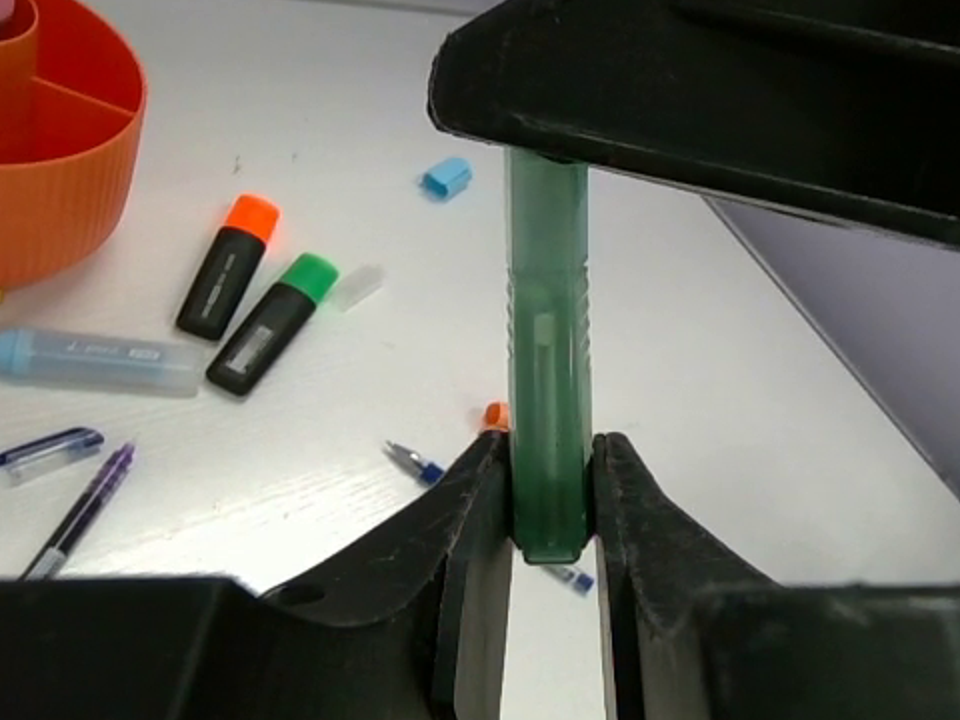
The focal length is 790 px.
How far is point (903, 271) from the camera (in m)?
0.743
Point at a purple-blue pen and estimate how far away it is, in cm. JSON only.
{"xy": [107, 481], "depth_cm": 33.5}
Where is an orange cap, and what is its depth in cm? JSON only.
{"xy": [253, 215], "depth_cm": 46.0}
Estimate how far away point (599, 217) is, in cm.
68.3
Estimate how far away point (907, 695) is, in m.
0.031
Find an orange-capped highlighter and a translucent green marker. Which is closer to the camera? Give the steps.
Orange-capped highlighter: pixel (235, 255), depth ≈ 43.6 cm
Translucent green marker: pixel (551, 399), depth ≈ 12.3 cm
Comparison: 12.3 < 43.6
Closer: translucent green marker
